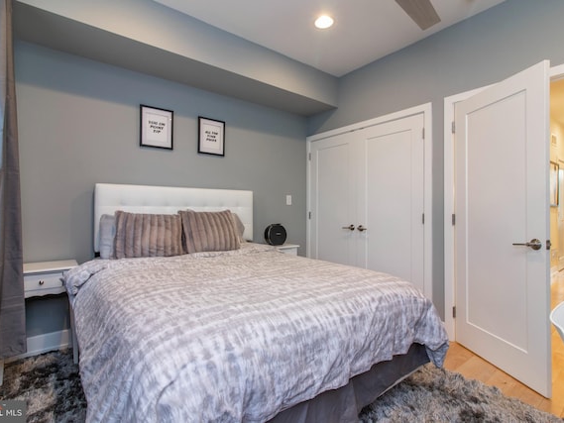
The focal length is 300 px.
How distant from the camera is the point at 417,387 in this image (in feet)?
6.05

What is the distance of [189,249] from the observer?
94.8 inches

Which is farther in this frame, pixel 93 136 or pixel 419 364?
pixel 93 136

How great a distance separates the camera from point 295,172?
3.97 m

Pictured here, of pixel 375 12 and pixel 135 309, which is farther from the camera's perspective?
pixel 375 12

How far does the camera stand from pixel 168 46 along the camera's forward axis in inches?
92.2

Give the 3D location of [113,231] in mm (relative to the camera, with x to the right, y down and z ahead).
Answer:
(-1299, 152, 2272)

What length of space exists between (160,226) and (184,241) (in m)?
0.24

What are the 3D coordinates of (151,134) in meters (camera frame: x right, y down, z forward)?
(-1.23, -0.73, 2.78)

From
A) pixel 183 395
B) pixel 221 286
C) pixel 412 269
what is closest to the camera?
pixel 183 395

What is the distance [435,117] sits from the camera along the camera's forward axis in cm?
277

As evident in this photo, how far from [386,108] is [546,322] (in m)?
2.25

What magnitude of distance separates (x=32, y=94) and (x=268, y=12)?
6.41ft

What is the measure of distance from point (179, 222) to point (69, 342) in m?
1.31

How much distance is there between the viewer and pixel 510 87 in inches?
82.1

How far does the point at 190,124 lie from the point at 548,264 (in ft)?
10.1

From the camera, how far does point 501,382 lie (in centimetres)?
200

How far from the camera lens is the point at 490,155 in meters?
2.27

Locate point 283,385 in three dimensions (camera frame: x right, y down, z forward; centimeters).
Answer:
(1, 62, 106)

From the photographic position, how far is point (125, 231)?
7.26 feet

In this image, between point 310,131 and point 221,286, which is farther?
point 310,131

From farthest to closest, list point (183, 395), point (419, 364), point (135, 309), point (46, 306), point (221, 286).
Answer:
1. point (46, 306)
2. point (419, 364)
3. point (221, 286)
4. point (135, 309)
5. point (183, 395)

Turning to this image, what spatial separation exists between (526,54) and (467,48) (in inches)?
18.0
